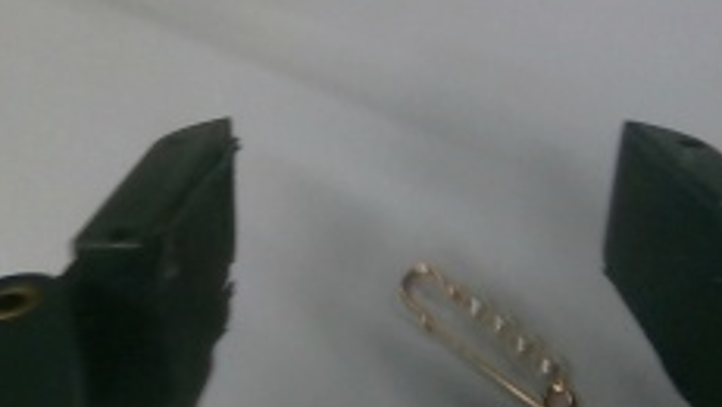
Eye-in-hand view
need width of the small gold safety pin
I need it in cm.
Answer:
approx. 1.2 centimetres
Length of the small gold safety pin (longest side) (cm)?
Answer:
approx. 3.9 centimetres
